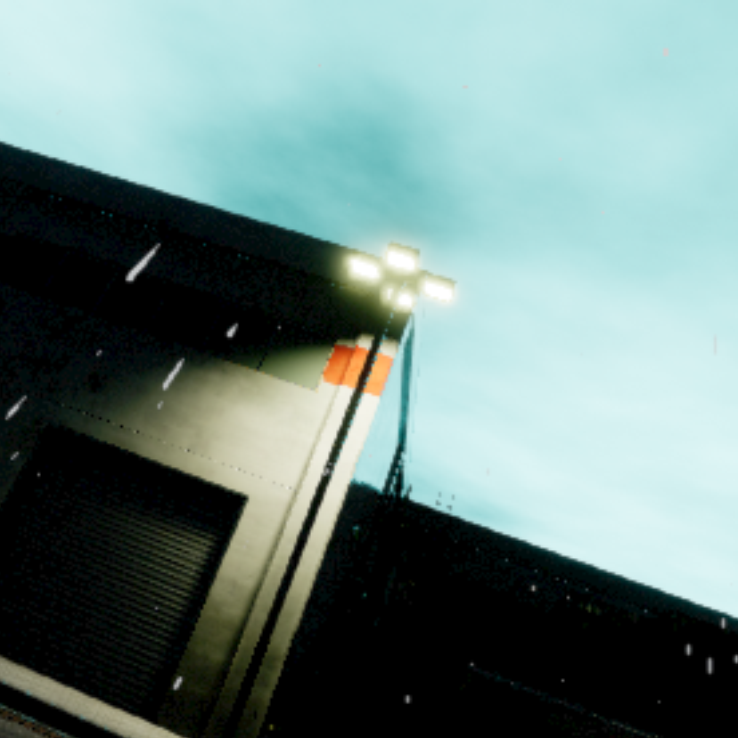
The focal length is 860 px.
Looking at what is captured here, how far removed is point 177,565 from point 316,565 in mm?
3040

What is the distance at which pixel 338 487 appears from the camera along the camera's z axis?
1938cm

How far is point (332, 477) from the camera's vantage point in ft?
63.8

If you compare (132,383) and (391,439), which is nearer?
(132,383)

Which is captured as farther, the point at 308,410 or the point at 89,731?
the point at 308,410

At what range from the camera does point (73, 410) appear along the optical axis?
20.3 m

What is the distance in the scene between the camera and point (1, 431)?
20154mm

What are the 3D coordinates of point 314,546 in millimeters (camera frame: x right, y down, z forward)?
(-1170, 3553, 18944)

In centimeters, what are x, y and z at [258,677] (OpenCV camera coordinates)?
(-218, 579, 1806)

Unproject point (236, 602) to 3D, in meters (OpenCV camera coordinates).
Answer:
(-2.73, 4.61, 18.76)

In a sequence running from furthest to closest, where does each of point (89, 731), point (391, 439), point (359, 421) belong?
point (391, 439)
point (359, 421)
point (89, 731)

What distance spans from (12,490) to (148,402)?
3379mm

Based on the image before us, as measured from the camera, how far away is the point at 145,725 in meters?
15.9

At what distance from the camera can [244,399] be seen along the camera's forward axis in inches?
802

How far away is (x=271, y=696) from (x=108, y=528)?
501 cm

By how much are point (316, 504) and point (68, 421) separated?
6.64 meters

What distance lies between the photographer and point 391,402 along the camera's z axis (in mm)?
24888

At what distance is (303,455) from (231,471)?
64.0 inches

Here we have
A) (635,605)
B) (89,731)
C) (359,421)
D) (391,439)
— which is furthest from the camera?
(635,605)

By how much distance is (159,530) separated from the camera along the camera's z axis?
1962 centimetres

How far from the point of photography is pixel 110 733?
39.1ft

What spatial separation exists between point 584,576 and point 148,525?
2581cm
